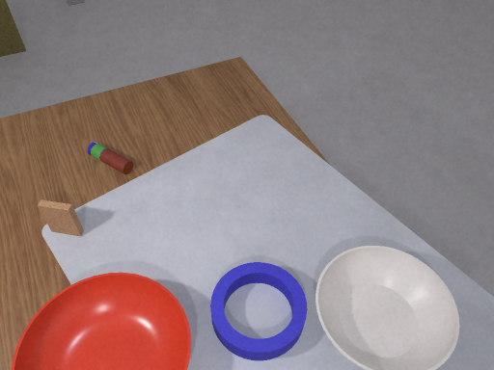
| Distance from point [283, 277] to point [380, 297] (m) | 0.113 m |
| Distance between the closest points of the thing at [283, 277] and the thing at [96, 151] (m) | 0.222 m |
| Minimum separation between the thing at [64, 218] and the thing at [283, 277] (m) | 0.191 m |
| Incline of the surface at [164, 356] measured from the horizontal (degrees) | 30 deg |
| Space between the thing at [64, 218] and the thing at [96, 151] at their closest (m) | 0.098 m |
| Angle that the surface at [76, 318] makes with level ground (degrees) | 37 deg |
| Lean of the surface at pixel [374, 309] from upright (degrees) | 90 deg |
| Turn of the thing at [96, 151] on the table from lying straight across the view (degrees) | 33 deg |
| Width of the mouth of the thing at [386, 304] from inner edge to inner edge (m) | 0.140 m |
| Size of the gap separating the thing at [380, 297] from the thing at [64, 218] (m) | 0.295 m |
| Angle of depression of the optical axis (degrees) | 49 deg |
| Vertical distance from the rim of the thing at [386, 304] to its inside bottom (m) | 0.034 m |
